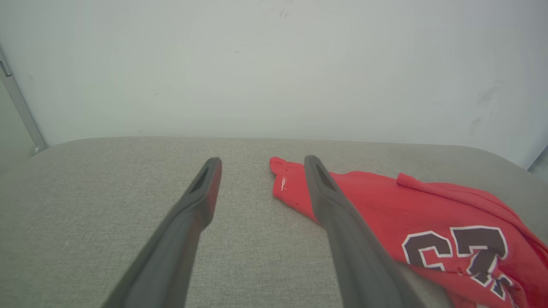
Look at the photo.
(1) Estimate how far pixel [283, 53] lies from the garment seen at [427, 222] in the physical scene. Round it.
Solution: approx. 0.47 metres
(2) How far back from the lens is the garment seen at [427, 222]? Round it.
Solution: approx. 0.22 metres
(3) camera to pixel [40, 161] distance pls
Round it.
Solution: approx. 0.34 metres
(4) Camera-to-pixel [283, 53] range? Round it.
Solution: approx. 0.53 metres
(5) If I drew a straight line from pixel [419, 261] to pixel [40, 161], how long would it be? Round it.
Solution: approx. 0.56 metres
